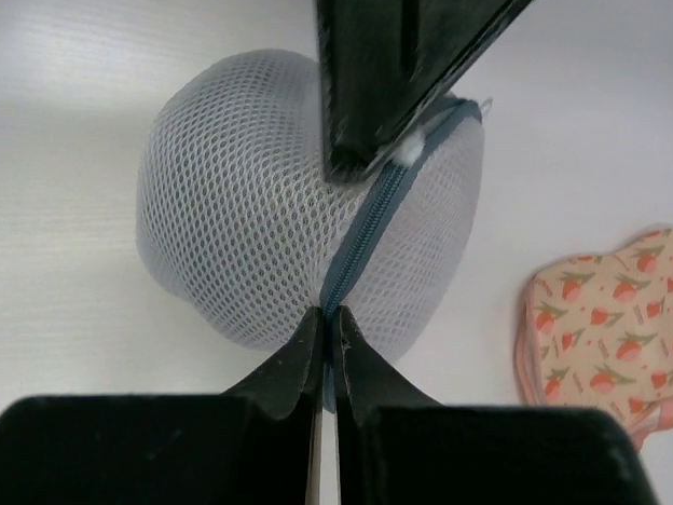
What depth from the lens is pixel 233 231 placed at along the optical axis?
0.146 metres

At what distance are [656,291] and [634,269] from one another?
0.036 meters

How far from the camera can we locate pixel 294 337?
111 millimetres

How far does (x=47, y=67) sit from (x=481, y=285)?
1.216ft

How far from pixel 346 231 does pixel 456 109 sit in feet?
0.194

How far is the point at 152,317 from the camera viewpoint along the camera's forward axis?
283 mm

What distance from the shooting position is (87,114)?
0.269 metres

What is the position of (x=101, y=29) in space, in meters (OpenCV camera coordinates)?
(-0.151, -0.144, 0.272)

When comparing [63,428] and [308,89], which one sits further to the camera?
[308,89]

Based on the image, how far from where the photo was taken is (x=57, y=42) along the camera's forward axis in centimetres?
26.3

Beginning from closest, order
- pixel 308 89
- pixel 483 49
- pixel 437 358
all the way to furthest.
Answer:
pixel 483 49, pixel 308 89, pixel 437 358

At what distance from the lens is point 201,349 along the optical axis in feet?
0.968

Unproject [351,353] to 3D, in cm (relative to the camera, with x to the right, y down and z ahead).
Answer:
(0.3, 2.4, 9.9)

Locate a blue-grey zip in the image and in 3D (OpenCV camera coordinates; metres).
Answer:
[366, 228], at (0.009, -0.007, 0.132)

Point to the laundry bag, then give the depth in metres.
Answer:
(243, 212), 0.144 metres

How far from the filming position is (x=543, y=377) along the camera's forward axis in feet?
1.246

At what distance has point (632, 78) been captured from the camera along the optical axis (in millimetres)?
485

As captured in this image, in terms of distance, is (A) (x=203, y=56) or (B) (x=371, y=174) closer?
(B) (x=371, y=174)

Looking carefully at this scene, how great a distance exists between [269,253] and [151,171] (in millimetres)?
56
